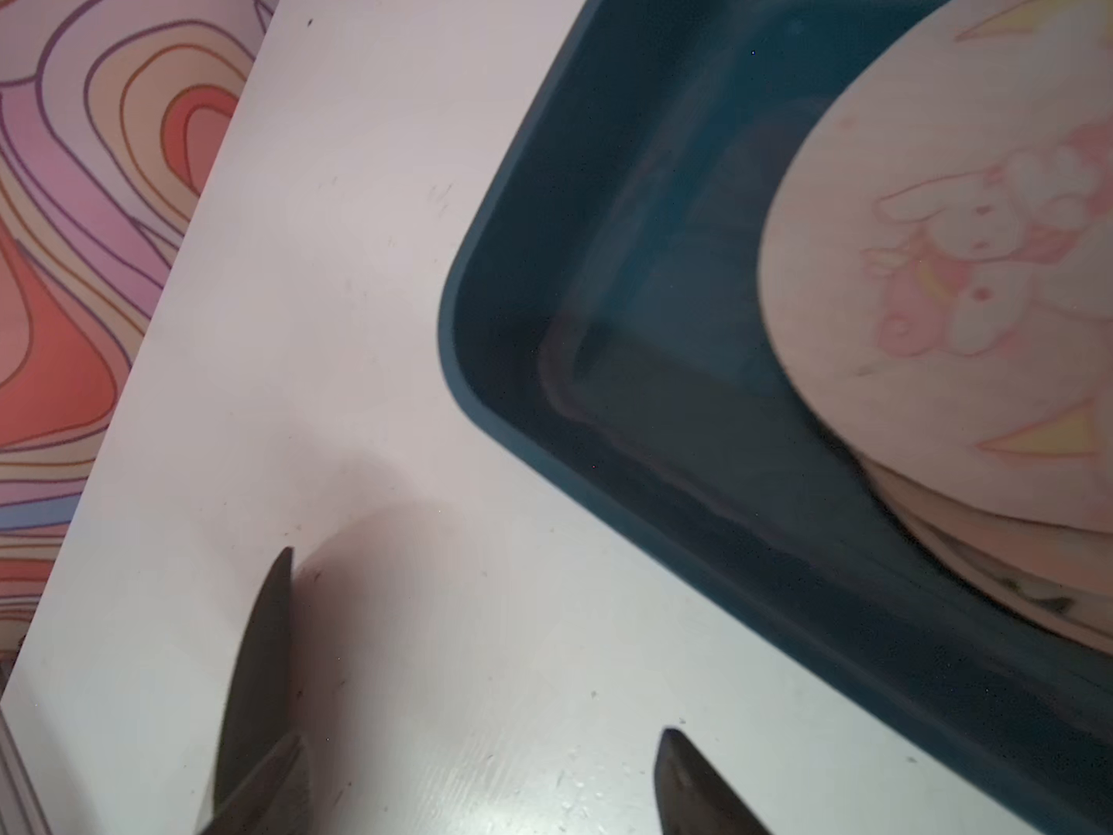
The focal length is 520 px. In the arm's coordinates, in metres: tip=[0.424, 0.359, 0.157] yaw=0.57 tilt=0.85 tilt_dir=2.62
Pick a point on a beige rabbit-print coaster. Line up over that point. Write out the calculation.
Beige rabbit-print coaster: pixel (1010, 243)
Going straight down, the gripper lands at: (650, 682)
Error right in the picture: about 0.125 m
Error up in the picture: about 0.126 m
Picture right, in the arm's axes = (cos(yaw), sin(yaw)) = (cos(0.57), sin(0.57)) = (0.842, 0.540)
Picture up, in the arm's axes = (-sin(yaw), cos(yaw)) = (-0.540, 0.842)
Move = error right * picture right + error up * picture up = 0.125 * (0.842, 0.540) + 0.126 * (-0.540, 0.842) = (0.037, 0.174) m
New position = tip + move = (0.424, 0.359) + (0.037, 0.174) = (0.461, 0.533) m
Distance to move = sqrt(0.037^2 + 0.174^2) = 0.178 m
Lined up before moving (within 0.02 m)? 0.178 >= 0.02, so no
